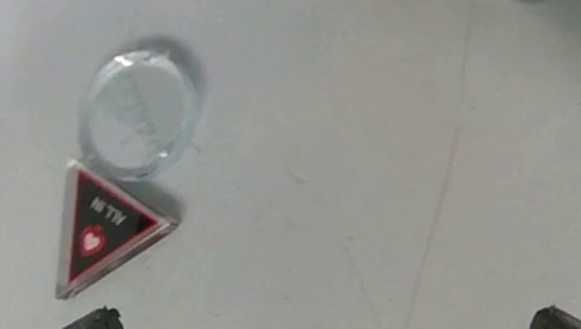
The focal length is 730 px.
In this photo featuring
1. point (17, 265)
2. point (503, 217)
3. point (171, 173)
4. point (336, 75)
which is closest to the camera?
point (503, 217)

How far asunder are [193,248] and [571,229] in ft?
0.538

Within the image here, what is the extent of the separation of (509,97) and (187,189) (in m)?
0.150

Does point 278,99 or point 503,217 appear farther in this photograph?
point 278,99

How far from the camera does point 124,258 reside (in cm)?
34.4

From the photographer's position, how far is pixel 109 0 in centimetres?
39.0

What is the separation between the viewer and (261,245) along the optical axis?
0.320m

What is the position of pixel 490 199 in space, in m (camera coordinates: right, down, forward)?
(0.079, 0.014, 0.284)

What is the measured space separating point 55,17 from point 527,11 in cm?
24.6

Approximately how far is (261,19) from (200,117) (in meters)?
0.054

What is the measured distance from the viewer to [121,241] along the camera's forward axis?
0.343 metres

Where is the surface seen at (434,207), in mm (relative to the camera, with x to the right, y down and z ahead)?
(58, 18, 292)

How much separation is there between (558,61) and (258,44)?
0.442 feet

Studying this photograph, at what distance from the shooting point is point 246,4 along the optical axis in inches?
13.95

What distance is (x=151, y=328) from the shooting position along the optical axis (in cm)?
33.3

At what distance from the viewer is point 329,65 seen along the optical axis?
0.328 metres

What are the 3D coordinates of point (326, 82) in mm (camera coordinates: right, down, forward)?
(16, -36, 327)

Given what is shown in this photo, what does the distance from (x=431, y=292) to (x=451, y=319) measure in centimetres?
1.3

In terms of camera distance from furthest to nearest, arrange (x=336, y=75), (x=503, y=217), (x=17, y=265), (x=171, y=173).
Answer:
1. (x=17, y=265)
2. (x=171, y=173)
3. (x=336, y=75)
4. (x=503, y=217)

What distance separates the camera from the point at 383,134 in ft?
1.016

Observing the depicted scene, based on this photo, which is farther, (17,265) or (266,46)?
(17,265)

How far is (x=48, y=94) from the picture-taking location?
39.3 centimetres

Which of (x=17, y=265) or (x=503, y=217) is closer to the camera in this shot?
(x=503, y=217)
